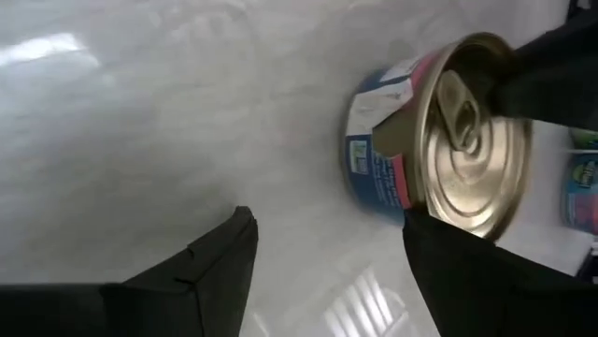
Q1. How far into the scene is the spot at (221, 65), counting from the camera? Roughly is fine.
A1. 0.11 m

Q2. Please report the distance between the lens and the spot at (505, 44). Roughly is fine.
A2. 0.13 m

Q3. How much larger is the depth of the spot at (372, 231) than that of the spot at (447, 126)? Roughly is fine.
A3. 0.04 m

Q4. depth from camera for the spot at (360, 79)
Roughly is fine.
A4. 0.14 m

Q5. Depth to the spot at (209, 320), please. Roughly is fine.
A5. 0.07 m

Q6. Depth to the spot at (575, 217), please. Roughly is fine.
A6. 0.29 m

